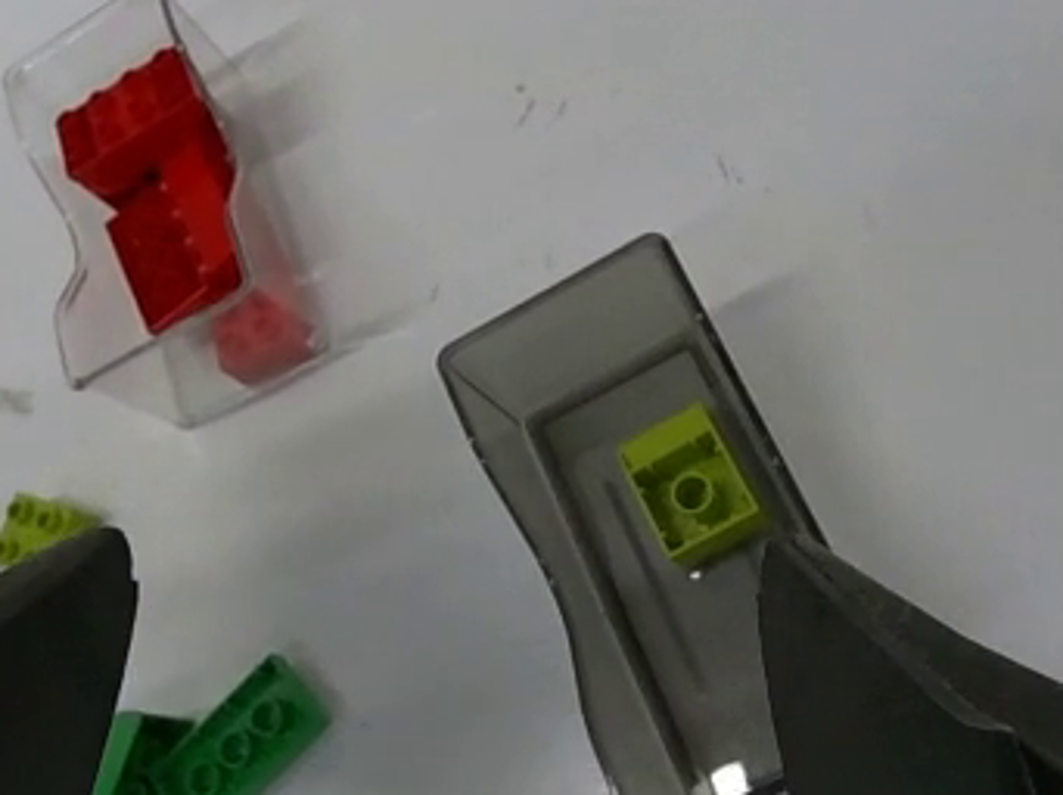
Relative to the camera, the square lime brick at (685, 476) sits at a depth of 15.1 inches.
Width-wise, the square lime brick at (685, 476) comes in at 1.2 inches.
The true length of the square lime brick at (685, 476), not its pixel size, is 1.8 inches.
